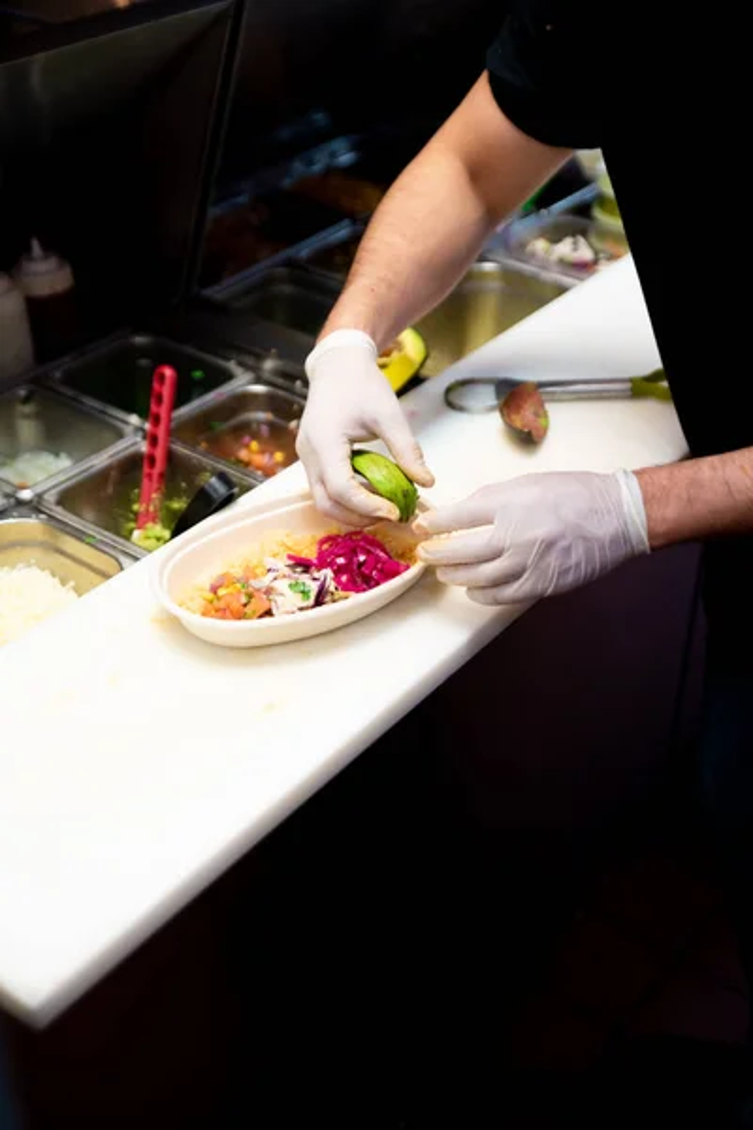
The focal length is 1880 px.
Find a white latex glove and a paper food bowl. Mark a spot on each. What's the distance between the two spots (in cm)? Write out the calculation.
White latex glove: at (537, 535), depth ~ 138.5 cm
Paper food bowl: at (241, 543), depth ~ 147.1 cm
Difference in the image plane ~ 22.3 cm
Depth difference = 147.1 - 138.5 = 8.6 cm
Total distance = sqrt(difference in the image plane**2 + depth difference**2) = sqrt(22.3**2 + 8.6**2) = 23.9 cm
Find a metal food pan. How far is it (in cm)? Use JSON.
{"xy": [123, 484], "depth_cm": 173.1}
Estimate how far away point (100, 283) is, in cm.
192.9
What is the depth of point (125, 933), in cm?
118.3
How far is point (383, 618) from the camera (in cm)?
142.9
